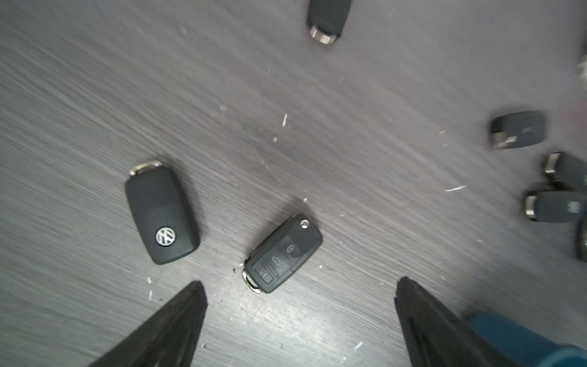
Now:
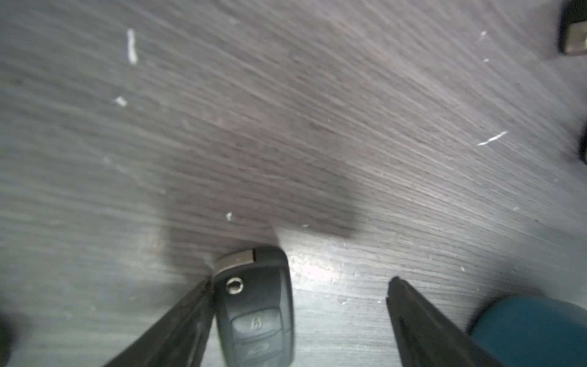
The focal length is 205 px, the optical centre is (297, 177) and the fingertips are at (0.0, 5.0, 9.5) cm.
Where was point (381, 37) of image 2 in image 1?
[387, 128]
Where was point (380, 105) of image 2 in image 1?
[385, 158]
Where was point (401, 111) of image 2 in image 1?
[397, 163]
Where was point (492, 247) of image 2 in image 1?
[463, 266]
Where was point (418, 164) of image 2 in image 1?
[407, 194]
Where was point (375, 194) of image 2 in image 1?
[382, 206]
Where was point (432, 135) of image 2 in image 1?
[415, 179]
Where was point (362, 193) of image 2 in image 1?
[374, 204]
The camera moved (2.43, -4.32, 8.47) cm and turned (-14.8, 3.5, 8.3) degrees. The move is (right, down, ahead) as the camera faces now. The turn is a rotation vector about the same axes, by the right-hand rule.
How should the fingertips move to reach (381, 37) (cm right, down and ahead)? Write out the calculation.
Same point in image 1: (387, 128)
Lens distortion: small, but non-square pixels can throw off triangulation
Depth ≈ 9.0 cm
Right of the camera ≈ 3.7 cm
Down from the camera ≈ -5.8 cm
Offset = (right, down, depth) − fingertips = (3.7, -5.8, 9.0) − (0.0, 5.0, 9.5) = (3.7, -10.8, -0.5) cm
Would the fingertips close on that exact spot? no
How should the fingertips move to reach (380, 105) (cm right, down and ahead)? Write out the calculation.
Same point in image 1: (385, 158)
Lens distortion: small, but non-square pixels can throw off triangulation
Depth ≈ 9.7 cm
Right of the camera ≈ 3.9 cm
Down from the camera ≈ -3.2 cm
Offset = (right, down, depth) − fingertips = (3.9, -3.2, 9.7) − (0.0, 5.0, 9.5) = (3.9, -8.2, 0.2) cm
Would the fingertips close on that exact spot? no
